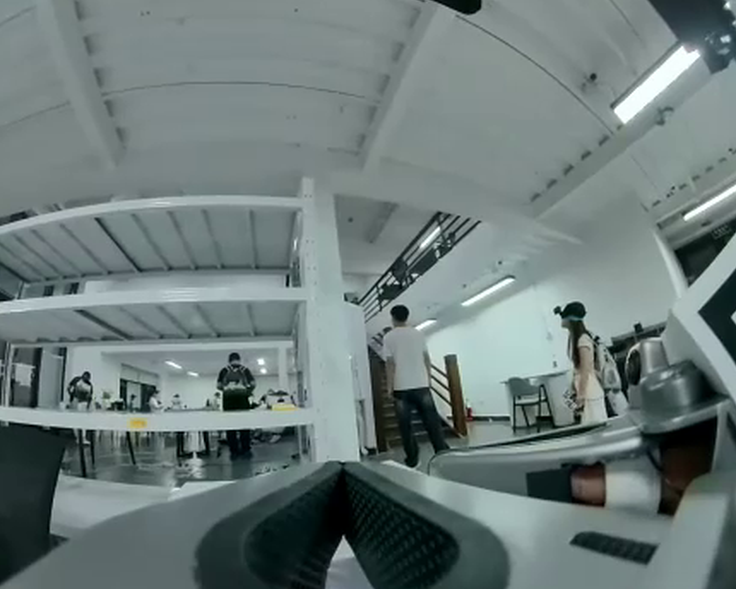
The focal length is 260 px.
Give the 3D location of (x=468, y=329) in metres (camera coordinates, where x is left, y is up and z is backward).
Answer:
(-1.865, -0.614, -4.656)

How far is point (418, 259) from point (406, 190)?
9.717 feet

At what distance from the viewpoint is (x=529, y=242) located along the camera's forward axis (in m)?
3.404

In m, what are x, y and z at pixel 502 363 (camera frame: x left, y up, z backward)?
(-2.251, -1.084, -3.977)

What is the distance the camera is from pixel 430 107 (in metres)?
1.702

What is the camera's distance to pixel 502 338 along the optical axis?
405.5cm

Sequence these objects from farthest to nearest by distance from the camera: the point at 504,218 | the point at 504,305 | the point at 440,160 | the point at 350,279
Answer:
the point at 350,279
the point at 504,305
the point at 504,218
the point at 440,160

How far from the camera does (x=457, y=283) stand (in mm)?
4109

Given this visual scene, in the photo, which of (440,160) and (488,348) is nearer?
(440,160)

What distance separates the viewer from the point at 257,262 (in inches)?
55.75

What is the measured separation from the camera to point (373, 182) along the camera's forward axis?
2.023 meters

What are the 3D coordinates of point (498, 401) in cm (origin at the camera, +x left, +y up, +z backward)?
(-223.9, -171.7, -389.0)

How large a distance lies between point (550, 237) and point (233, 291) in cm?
392.8

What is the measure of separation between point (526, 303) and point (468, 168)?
250.4 cm

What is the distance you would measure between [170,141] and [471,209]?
256.5 centimetres

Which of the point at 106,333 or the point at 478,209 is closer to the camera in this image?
the point at 106,333

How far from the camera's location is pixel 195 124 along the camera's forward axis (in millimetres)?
1448

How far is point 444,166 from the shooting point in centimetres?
224.2

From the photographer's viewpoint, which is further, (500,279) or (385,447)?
(500,279)

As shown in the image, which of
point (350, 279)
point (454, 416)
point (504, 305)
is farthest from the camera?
point (350, 279)

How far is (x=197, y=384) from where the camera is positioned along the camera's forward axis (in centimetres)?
415.1

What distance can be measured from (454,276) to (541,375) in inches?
75.81

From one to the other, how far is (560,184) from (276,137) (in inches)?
107.58
